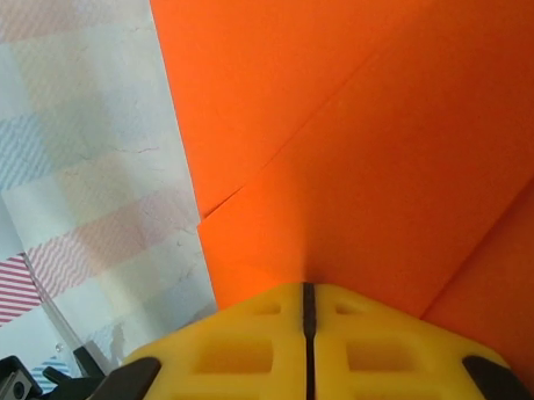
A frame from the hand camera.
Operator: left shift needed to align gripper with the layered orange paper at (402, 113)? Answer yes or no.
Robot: no
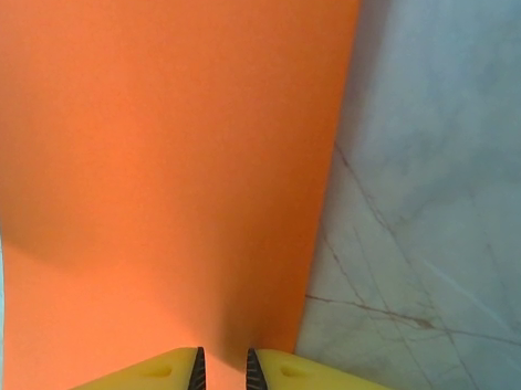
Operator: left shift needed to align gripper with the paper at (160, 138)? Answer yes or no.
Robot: yes
